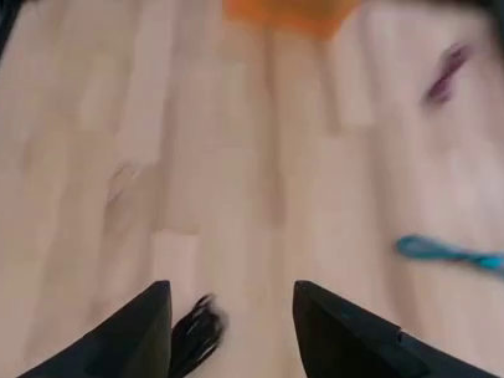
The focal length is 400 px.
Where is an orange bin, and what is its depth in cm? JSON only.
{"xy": [314, 18], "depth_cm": 54.9}
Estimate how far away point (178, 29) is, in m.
0.540
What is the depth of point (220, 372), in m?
0.349
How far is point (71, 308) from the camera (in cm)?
35.2
